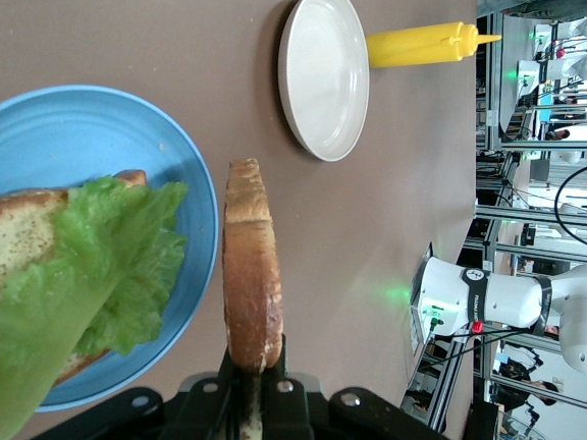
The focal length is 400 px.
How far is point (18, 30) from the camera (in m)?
0.225
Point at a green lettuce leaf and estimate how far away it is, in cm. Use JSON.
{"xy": [91, 299], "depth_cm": 21.1}
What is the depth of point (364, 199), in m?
0.656
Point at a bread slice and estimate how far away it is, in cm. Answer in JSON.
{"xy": [250, 259], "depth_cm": 12.3}
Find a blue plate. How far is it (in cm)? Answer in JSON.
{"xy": [66, 135], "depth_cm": 24.6}
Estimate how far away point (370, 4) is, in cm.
60.2
